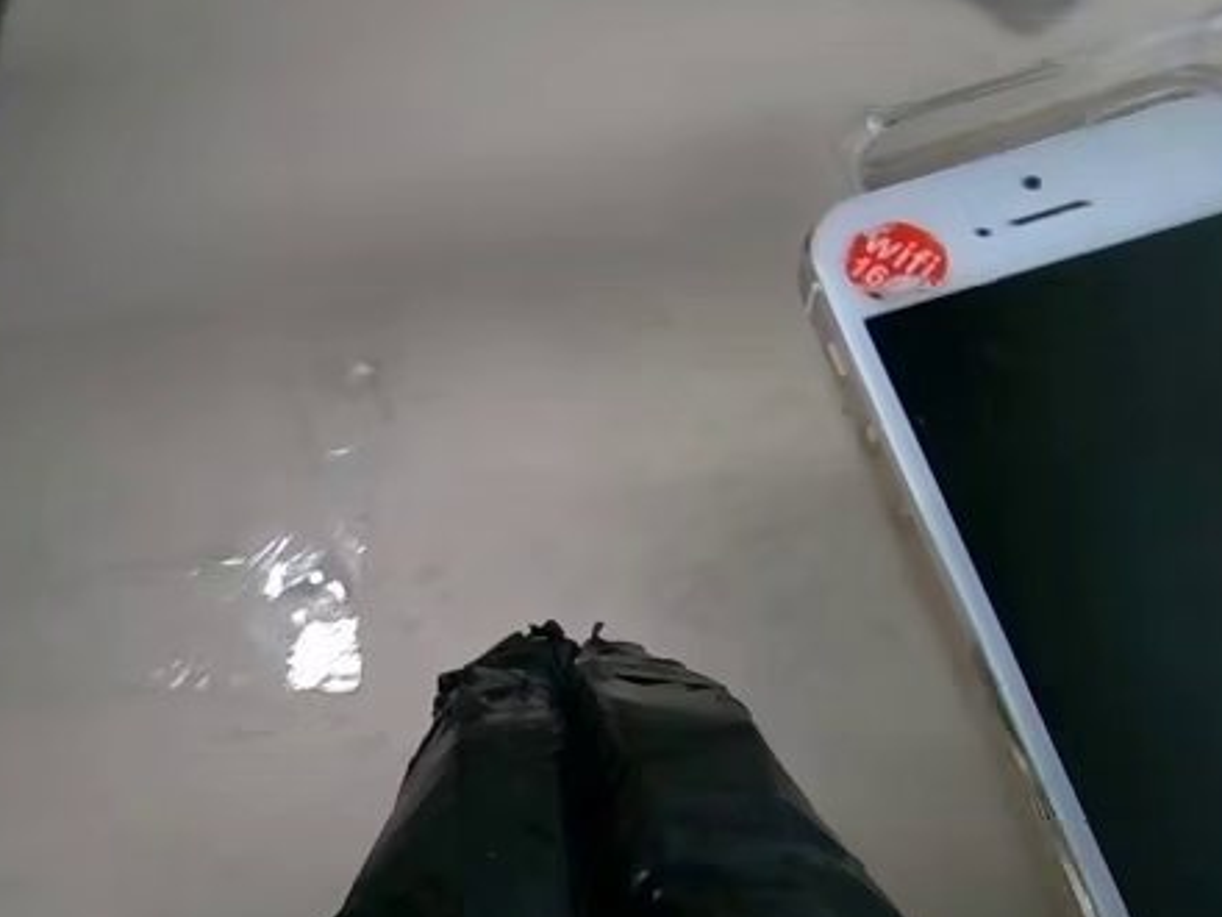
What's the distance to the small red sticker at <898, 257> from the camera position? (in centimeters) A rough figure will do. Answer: Around 14 cm.
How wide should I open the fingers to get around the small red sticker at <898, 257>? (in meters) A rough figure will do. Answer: Around 0.01 m.
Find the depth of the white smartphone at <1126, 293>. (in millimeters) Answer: Around 133 mm.
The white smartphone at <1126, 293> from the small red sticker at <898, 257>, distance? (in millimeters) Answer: Around 27 mm.
